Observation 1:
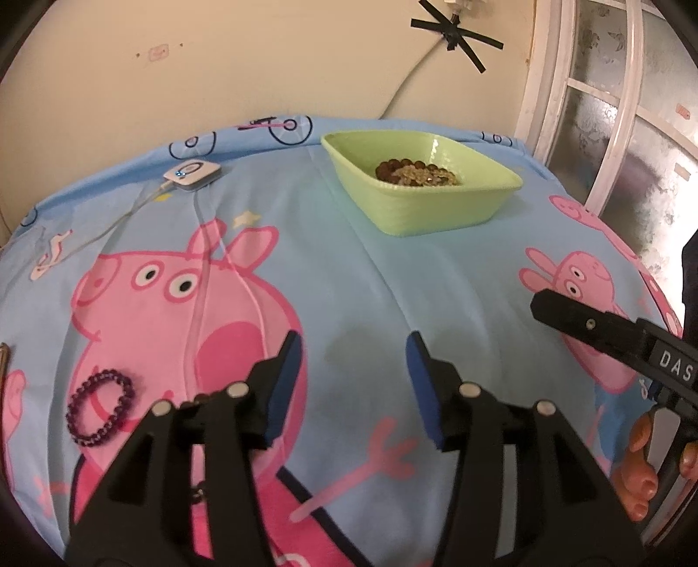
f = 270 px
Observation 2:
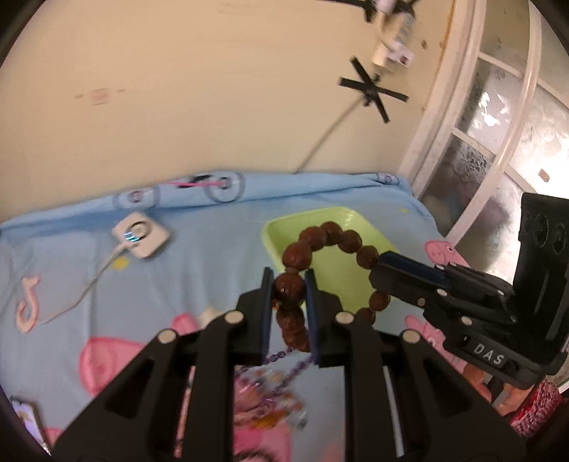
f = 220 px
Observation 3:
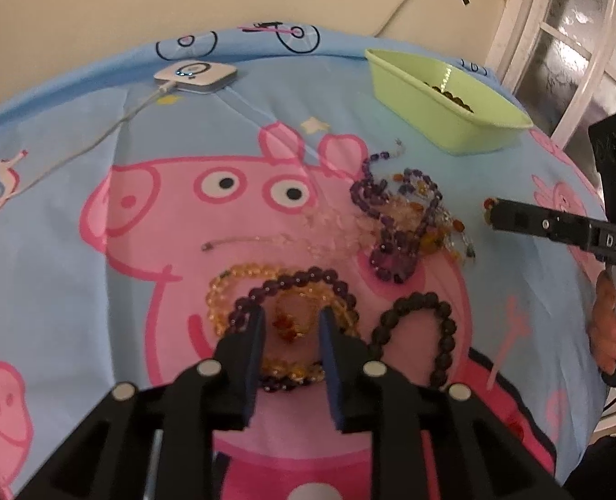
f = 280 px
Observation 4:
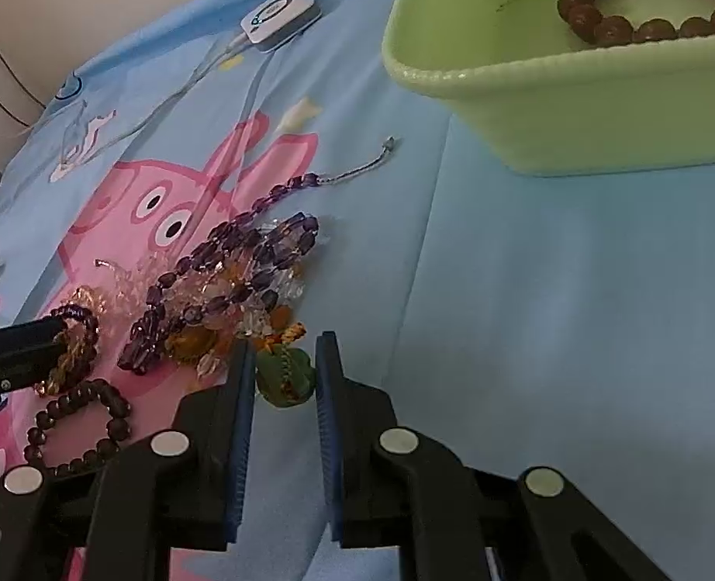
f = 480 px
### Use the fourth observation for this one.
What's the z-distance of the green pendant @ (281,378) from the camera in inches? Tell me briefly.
The depth is 4.6 inches.

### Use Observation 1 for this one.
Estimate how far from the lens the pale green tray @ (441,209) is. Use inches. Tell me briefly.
Approximately 7.9 inches.

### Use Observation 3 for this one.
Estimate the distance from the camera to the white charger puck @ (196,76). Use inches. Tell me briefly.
It's about 9.8 inches away.

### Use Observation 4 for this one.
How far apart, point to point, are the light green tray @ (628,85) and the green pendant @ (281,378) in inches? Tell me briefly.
Close to 4.4 inches.

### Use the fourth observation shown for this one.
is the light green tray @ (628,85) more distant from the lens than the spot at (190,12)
Nope.

